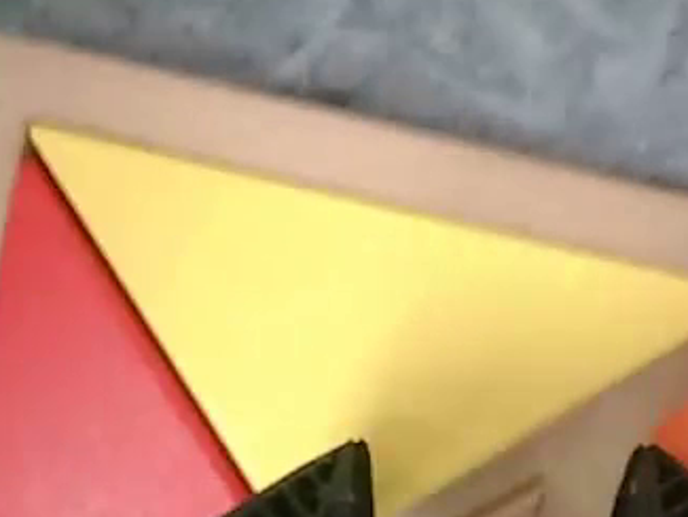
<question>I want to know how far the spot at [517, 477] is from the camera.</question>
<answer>12.4 centimeters</answer>
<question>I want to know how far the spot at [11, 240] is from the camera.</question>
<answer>13.4 centimeters</answer>
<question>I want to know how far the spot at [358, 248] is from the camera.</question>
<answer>12.7 centimeters</answer>
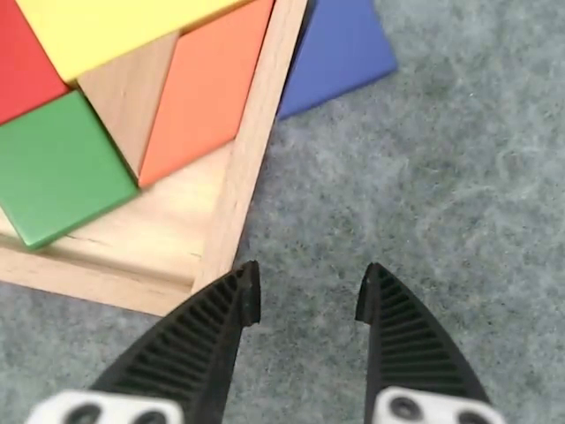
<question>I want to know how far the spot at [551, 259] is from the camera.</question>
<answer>16.5 centimeters</answer>
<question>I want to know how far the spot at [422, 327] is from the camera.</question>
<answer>9.7 centimeters</answer>
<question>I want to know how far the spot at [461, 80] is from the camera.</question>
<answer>15.5 centimeters</answer>
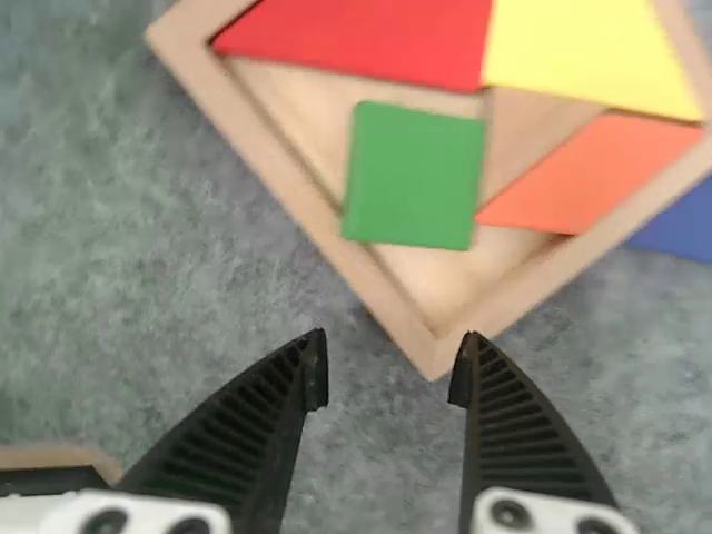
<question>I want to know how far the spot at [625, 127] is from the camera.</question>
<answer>14.4 centimeters</answer>
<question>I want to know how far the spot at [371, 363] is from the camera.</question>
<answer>15.9 centimeters</answer>
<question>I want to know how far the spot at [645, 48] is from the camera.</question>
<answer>13.9 centimeters</answer>
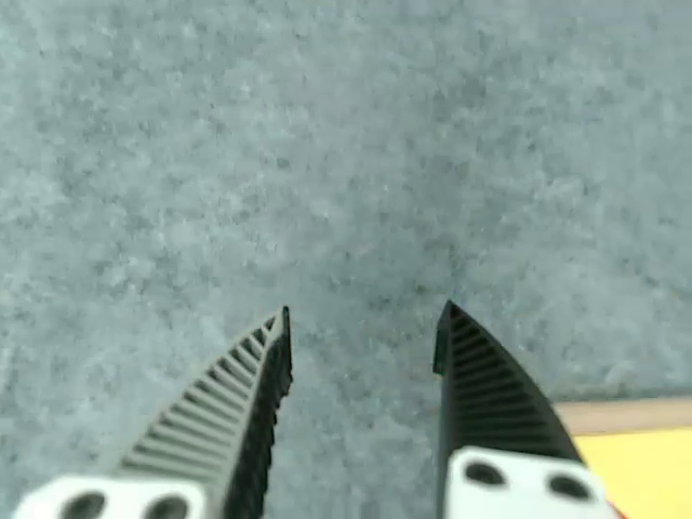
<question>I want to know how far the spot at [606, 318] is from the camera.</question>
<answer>20.7 centimeters</answer>
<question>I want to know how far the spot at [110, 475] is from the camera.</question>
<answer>7.6 centimeters</answer>
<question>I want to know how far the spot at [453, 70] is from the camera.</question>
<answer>21.2 centimeters</answer>
